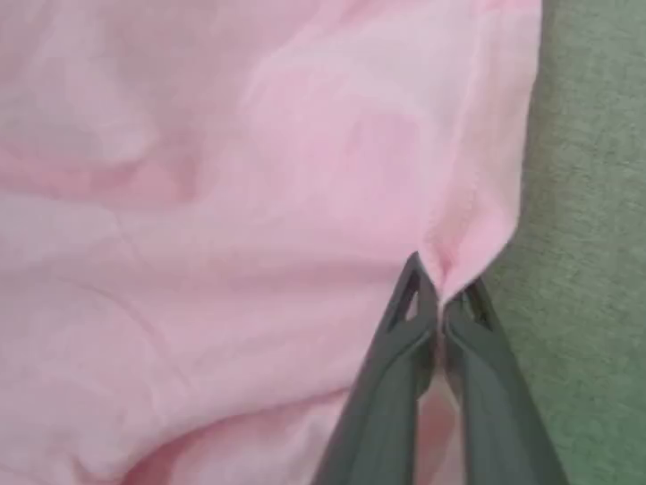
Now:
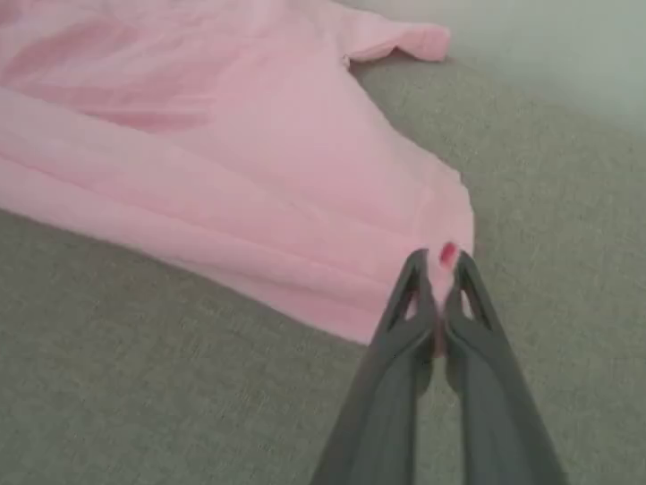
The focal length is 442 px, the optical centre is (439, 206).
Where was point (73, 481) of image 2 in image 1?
[567, 438]
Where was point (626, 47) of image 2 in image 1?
out of view
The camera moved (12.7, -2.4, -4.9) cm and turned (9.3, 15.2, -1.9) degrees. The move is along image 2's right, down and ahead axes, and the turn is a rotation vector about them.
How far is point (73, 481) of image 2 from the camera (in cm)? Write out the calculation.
Match in image 1: (567, 438)
Lens distortion: too large to triangulate
Depth ≈ 14.6 cm
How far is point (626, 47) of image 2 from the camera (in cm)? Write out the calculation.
Match in image 1: out of view, so can't triangulate
Depth ≈ 36.6 cm
